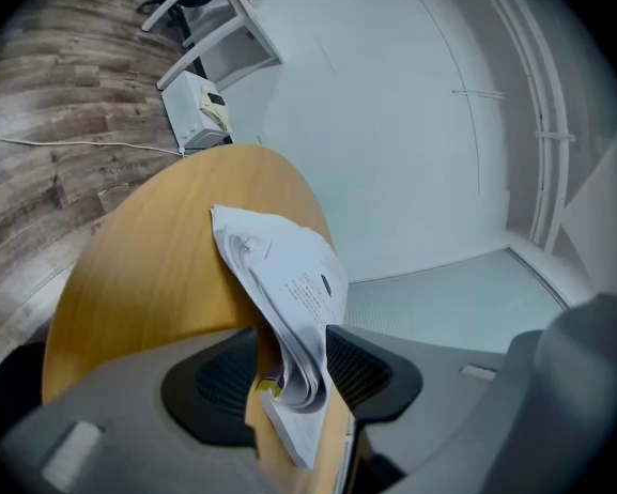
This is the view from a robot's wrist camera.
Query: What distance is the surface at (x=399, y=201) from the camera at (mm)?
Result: 1293mm
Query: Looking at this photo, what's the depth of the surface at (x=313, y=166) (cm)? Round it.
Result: 127cm
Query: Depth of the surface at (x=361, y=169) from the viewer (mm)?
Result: 1227mm
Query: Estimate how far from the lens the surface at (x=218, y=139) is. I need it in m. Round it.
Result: 0.96m
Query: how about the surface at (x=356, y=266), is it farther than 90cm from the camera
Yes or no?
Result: yes
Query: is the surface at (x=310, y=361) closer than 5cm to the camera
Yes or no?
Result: no
